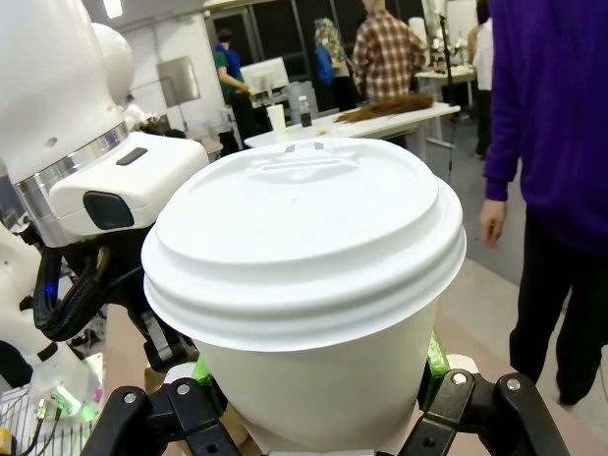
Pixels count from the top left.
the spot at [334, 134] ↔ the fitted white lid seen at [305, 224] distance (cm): 173.4
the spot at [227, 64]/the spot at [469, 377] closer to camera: spot at [469, 377]
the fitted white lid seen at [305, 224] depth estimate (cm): 7.4
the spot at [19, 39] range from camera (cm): 12.7
